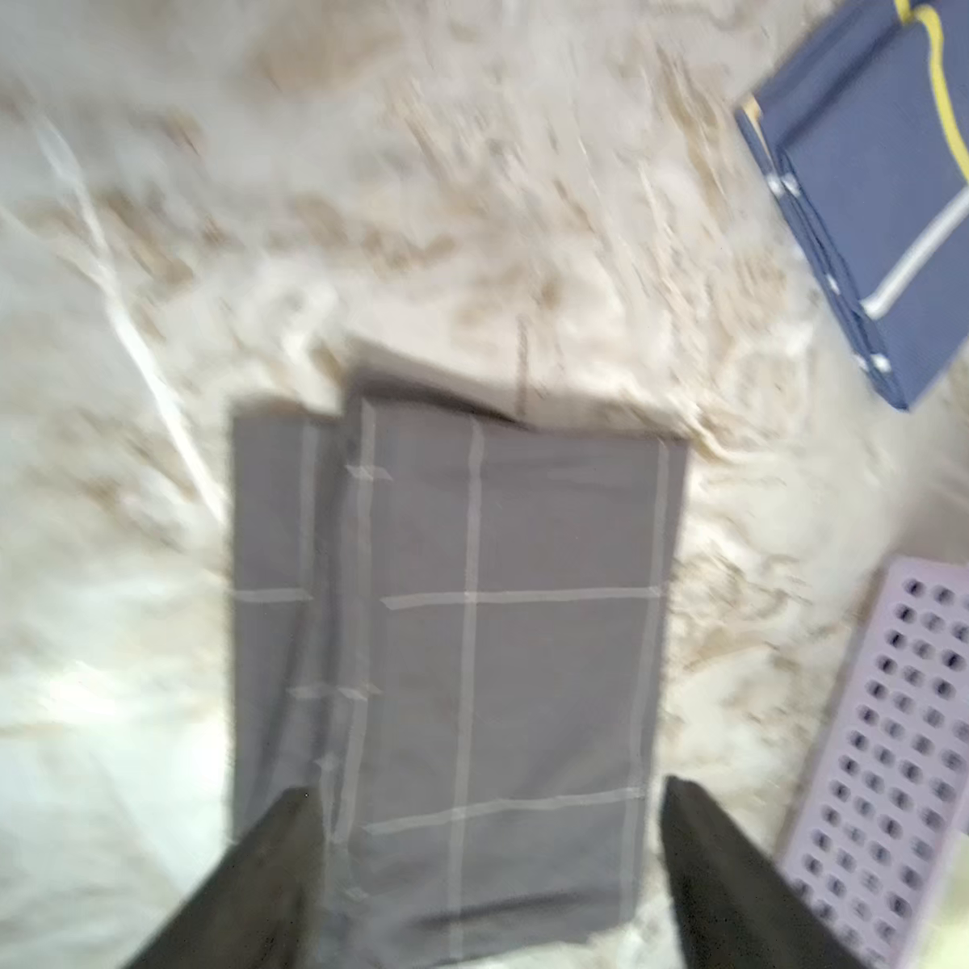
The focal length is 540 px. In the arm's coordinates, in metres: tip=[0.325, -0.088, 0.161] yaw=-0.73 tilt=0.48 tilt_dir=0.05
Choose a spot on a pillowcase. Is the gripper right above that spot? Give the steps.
Pillowcase: at (483, 627)
Spot straight below the gripper: (381, 579)
Gap right in the image ≈ 0.043 m
Gap up in the image ≈ -0.026 m
Image right, in the arm's axes = (cos(yaw), sin(yaw)) = (cos(-0.73), sin(-0.73)) = (0.745, -0.667)
Image up, in the arm's axes = (-sin(yaw), cos(yaw)) = (0.667, 0.745)
Move = gap right × image right + gap up × image up = 0.043 × (0.745, -0.667) + (-0.026) × (0.667, 0.745) = (0.015, -0.048) m
Goal = tip + move = (0.325, -0.088) + (0.015, -0.048) = (0.340, -0.136) m
Length of the move = √(0.015² + (-0.048)²) = 0.050 m
Lined up (within 0.02 m)? 0.050 ≥ 0.02, so no
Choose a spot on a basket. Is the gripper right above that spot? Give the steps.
Basket: at (902, 736)
Spot straight below the gripper: (381, 579)
Gap right in the image ≈ 0.263 m
Gap up in the image ≈ -0.097 m
Image right, in the arm's axes = (cos(yaw), sin(yaw)) = (cos(-0.73), sin(-0.73)) = (0.745, -0.667)
Image up, in the arm's axes = (-sin(yaw), cos(yaw)) = (0.667, 0.745)
Move = gap right × image right + gap up × image up = 0.263 × (0.745, -0.667) + (-0.097) × (0.667, 0.745) = (0.131, -0.248) m
Goal = tip + move = (0.325, -0.088) + (0.131, -0.248) = (0.456, -0.336) m
Length of the move = √(0.131² + (-0.248)²) = 0.280 m
Lined up (within 0.02 m)? 0.280 ≥ 0.02, so no
